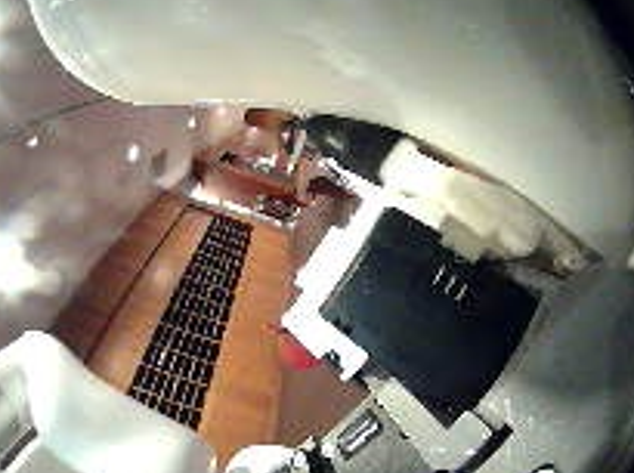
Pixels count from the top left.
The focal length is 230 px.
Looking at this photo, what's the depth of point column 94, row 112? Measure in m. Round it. Around 1.6 m
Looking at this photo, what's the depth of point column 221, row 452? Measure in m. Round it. Around 1.9 m
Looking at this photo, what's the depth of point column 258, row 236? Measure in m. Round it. Around 4.2 m
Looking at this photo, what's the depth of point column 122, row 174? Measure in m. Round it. Around 2.5 m
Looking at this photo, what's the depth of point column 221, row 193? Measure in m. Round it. Around 4.7 m
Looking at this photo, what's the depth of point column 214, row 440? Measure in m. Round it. Around 1.9 m
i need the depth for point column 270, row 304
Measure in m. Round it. Around 3.4 m
